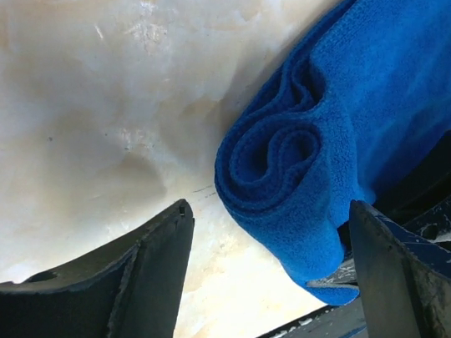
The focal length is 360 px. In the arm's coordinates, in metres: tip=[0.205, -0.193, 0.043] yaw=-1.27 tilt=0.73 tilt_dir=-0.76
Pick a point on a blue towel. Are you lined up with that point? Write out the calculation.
Blue towel: at (375, 85)
Spot straight below the gripper: (269, 209)
Offset right in the image ~ 0.083 m
Offset up in the image ~ 0.031 m
Image right, in the arm's axes = (cos(yaw), sin(yaw)) = (cos(-1.27), sin(-1.27)) = (0.296, -0.955)
Image up, in the arm's axes = (-sin(yaw), cos(yaw)) = (0.955, 0.296)
Move = offset right * image right + offset up * image up = 0.083 * (0.296, -0.955) + 0.031 * (0.955, 0.296) = (0.054, -0.070) m
New position = tip + move = (0.205, -0.193) + (0.054, -0.070) = (0.259, -0.263) m
Distance to move = sqrt(0.054**2 + (-0.070)**2) = 0.088 m
Lined up (within 0.02 m)? 0.088 >= 0.02, so no
